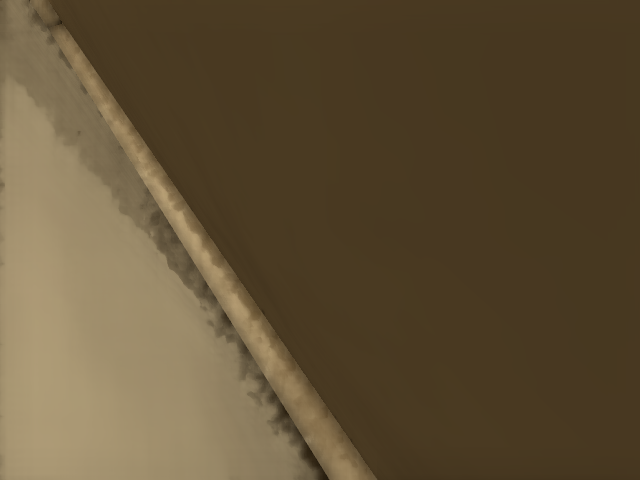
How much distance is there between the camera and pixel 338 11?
0.061 metres

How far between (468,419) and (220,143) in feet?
0.654

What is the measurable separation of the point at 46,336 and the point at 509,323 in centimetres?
13.4

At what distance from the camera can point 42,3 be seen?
2.070m

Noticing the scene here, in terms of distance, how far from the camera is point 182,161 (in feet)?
1.603

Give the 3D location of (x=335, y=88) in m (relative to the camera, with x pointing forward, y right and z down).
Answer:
(0.075, 0.004, -0.036)

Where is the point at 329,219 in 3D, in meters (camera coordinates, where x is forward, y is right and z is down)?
(0.123, 0.004, -0.008)

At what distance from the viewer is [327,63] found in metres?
0.073

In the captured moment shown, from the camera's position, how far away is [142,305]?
0.722 feet

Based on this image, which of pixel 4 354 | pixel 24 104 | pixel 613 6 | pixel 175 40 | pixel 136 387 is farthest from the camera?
pixel 24 104

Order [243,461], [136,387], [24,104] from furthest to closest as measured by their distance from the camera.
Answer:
[24,104], [243,461], [136,387]

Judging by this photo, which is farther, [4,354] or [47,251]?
[47,251]

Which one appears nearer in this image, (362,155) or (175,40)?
(362,155)

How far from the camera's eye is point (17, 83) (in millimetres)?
281

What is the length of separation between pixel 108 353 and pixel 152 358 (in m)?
0.048

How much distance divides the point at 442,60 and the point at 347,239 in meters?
0.076

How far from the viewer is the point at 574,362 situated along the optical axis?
0.060 meters

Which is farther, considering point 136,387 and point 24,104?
point 24,104

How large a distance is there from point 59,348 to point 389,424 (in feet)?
0.778

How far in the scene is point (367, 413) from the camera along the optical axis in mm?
323

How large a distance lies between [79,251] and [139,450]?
11.5 centimetres

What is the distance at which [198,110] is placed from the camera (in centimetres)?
20.8

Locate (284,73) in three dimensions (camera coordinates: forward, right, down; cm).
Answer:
(9.1, -1.0, -4.8)
